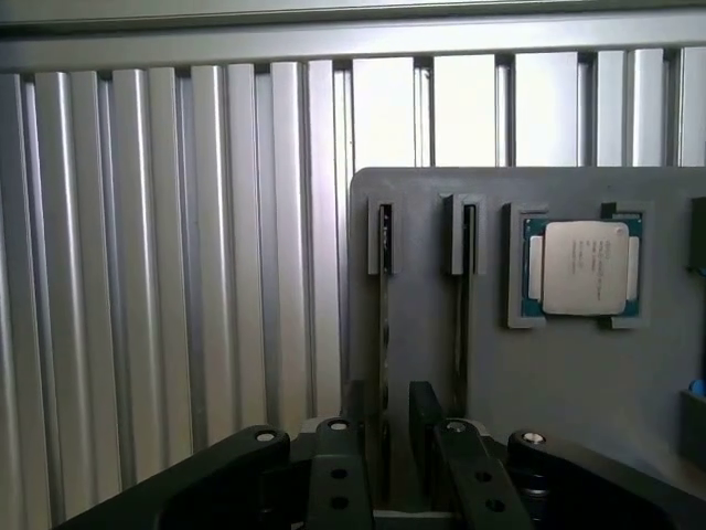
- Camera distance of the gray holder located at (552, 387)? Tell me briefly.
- The gray holder located at (552, 387) sits about 21.1 centimeters away.
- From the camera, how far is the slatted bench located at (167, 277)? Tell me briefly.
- Roughly 22.3 centimeters from the viewpoint.
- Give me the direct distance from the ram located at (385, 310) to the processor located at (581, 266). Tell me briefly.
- Roughly 9.1 centimeters.
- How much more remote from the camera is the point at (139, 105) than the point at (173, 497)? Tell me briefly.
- 14.1 centimeters, approximately.
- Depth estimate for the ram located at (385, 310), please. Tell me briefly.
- Roughly 20.7 centimeters from the viewpoint.
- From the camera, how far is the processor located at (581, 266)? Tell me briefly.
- Depth: 19.4 centimeters.
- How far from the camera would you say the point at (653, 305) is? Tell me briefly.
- It's about 20.7 centimeters away.
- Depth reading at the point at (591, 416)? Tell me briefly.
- About 21.1 centimeters.
